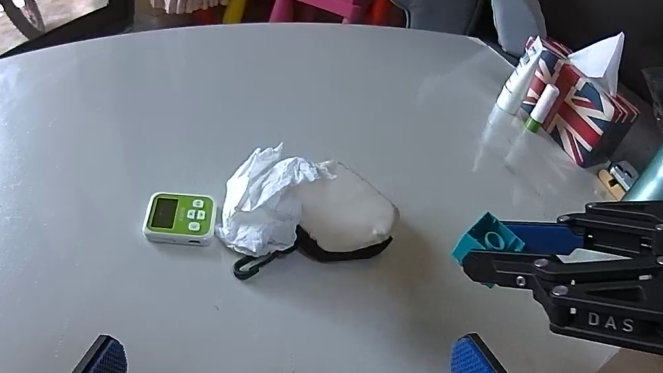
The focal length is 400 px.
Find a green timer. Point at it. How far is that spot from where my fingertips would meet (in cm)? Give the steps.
Where the fingertips would meet: at (289, 336), depth ≈ 13.1 cm
Green timer: at (179, 219), depth ≈ 25.8 cm
Ahead = object depth − fingertip depth = 25.8 − 13.1 = 12.7 cm
Right of the fingertips ≈ -7.2 cm
Down from the fingertips ≈ -4.2 cm
Distance = √(ahead² + right² + down²) = √(12.7² + (-7.2)² + (-4.2)²) = 15.2 cm
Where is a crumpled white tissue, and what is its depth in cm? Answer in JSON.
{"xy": [260, 202], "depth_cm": 22.4}
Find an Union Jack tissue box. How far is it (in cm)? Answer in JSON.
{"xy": [579, 109], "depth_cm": 39.3}
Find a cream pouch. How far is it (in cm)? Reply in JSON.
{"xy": [350, 216], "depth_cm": 27.1}
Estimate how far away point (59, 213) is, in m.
0.253
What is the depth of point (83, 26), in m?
1.171
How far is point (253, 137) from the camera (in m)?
0.334
